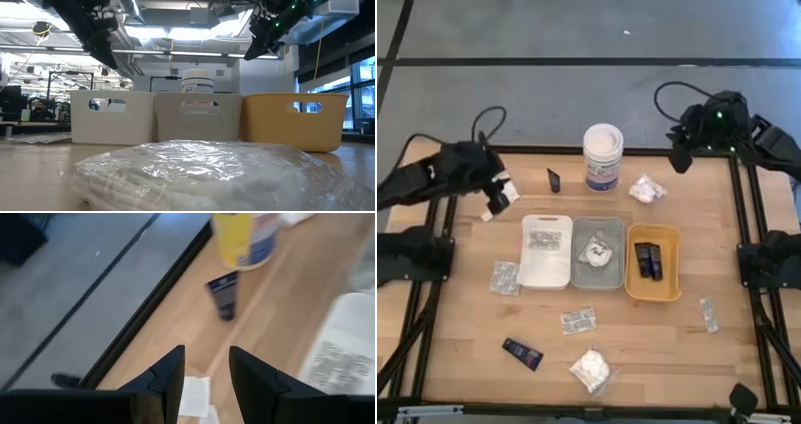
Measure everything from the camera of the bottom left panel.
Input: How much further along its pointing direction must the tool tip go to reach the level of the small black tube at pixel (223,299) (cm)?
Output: I'd say 16.9 centimeters.
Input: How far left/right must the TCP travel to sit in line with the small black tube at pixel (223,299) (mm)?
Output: From here, 38 millimeters to the right.
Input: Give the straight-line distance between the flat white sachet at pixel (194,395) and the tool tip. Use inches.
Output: The fingertips are 7.7 inches from the flat white sachet at pixel (194,395).
